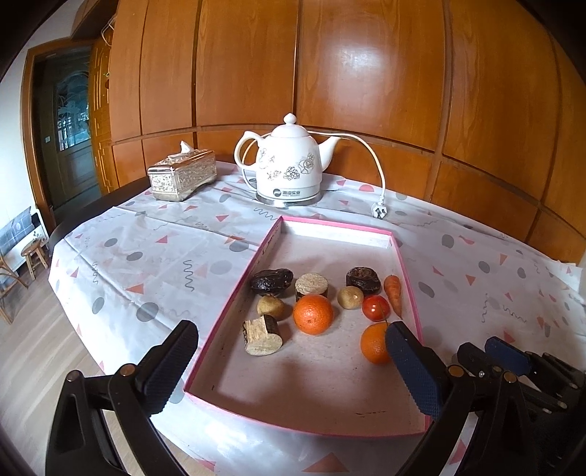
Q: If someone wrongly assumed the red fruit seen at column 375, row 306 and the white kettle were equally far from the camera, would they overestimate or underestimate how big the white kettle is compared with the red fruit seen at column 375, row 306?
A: underestimate
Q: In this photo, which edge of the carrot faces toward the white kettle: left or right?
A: left
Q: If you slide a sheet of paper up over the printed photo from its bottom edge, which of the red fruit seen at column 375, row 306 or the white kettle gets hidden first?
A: the red fruit
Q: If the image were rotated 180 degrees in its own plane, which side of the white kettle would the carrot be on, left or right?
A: left
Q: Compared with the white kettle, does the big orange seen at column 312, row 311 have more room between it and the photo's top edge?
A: yes
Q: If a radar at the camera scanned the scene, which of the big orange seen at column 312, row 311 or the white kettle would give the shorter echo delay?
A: the big orange
